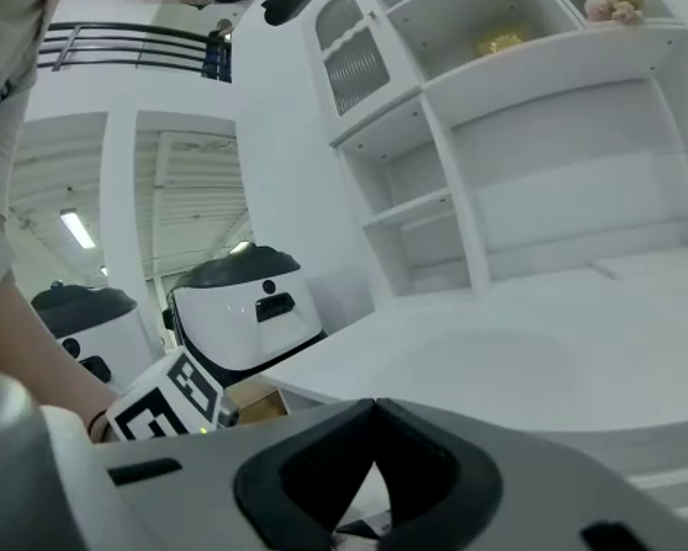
Q: What's the depth to the shelves near (544, 145), in millimetres? A rough figure will do. Reply in plain English.
A: From the look of it, the shelves near (544, 145) are 410 millimetres from the camera.
Q: Looking at this photo, what's the depth of the white-and-black machine near (239, 309), in millimetres? A rough figure will do. Reply in plain English.
A: Relative to the camera, the white-and-black machine near (239, 309) sits at a depth of 708 millimetres.
Q: Tell me the distance from the camera to point (349, 353). Measure in millimetres. A rough figure will do. Reply in plain English.
A: From the look of it, point (349, 353) is 355 millimetres from the camera.
